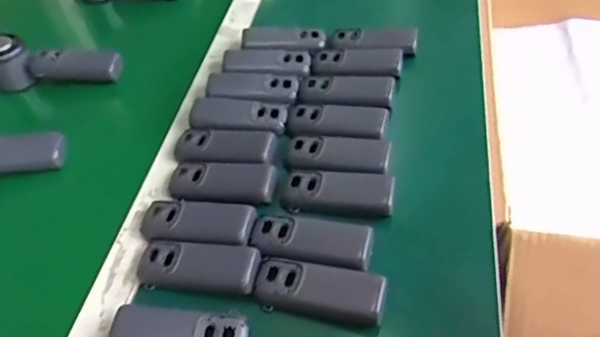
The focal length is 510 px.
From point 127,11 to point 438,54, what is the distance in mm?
519

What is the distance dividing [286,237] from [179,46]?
56.9 cm

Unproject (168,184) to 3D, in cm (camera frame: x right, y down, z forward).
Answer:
(-13.1, 1.6, 50.4)

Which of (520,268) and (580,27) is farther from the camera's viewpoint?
(580,27)

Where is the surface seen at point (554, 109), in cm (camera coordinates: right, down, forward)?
(32.8, -7.6, 65.1)

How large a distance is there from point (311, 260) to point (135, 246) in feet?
0.536

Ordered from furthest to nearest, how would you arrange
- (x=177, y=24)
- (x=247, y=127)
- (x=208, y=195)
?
(x=177, y=24) > (x=247, y=127) > (x=208, y=195)

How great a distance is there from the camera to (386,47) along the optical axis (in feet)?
1.952

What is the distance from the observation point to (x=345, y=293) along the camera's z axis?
400 mm

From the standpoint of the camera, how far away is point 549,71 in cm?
63.7

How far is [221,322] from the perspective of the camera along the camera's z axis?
0.394m

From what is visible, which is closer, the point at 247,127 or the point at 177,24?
the point at 247,127

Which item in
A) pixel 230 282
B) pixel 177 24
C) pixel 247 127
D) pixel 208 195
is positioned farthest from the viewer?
pixel 177 24

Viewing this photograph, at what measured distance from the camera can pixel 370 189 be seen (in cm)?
46.5

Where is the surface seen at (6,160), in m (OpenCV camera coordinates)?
(-0.303, -0.009, 0.523)

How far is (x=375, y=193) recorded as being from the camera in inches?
18.22

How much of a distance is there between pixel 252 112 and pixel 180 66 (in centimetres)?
41.7

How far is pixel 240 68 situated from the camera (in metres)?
0.595

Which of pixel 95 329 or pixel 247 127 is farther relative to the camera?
pixel 247 127

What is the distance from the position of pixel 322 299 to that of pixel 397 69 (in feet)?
0.946

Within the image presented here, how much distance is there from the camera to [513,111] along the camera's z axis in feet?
2.185

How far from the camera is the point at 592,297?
437 mm

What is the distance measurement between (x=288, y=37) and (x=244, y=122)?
148mm
